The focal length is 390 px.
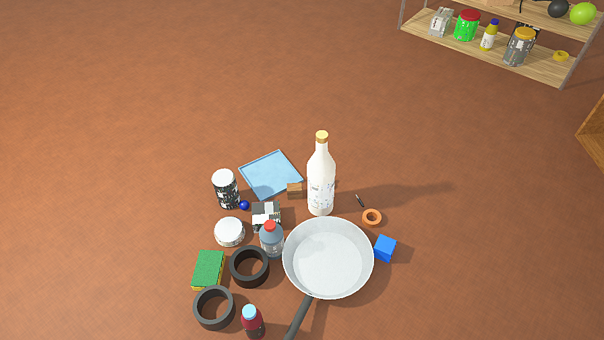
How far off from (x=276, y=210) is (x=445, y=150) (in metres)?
0.614

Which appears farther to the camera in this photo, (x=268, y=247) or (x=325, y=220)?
(x=325, y=220)

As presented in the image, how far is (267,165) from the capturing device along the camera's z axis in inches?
50.33

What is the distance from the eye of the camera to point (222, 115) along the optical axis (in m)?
1.449

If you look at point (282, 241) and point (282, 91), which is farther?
point (282, 91)

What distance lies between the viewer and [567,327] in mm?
929

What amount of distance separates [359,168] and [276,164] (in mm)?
273

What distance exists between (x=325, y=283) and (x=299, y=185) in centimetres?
30.2

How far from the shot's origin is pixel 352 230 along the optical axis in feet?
3.545

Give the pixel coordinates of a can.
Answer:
(226, 189)

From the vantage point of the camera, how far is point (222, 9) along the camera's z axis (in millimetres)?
1960

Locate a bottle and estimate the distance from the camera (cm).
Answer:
[321, 177], 101.0 cm

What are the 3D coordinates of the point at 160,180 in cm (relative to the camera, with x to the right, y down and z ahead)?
(-45.4, 3.4, 125.3)

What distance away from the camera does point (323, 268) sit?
3.407 ft

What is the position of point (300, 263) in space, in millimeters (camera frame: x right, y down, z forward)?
(-3, 251, 1049)

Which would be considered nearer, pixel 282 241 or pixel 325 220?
pixel 282 241

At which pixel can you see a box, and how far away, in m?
(265, 213), 1.104 m

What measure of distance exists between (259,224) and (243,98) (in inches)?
24.00

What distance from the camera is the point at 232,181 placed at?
1.092m

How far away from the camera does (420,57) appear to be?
1.651m
